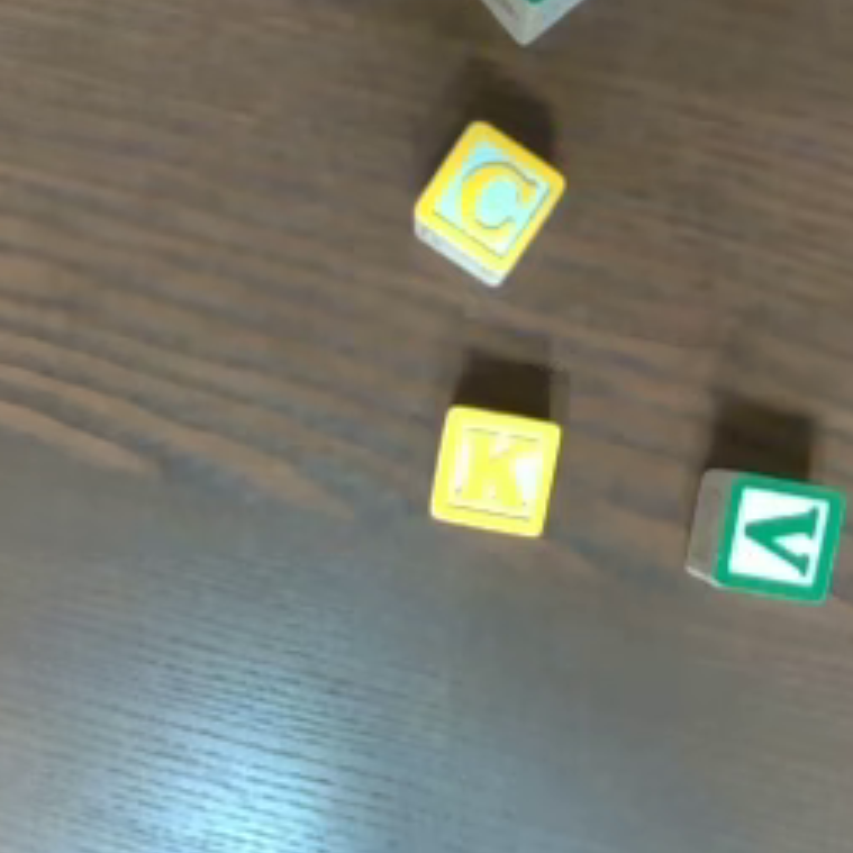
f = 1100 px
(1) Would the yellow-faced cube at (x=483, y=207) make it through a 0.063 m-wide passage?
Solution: Yes.
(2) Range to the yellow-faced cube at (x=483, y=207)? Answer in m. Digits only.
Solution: 0.284
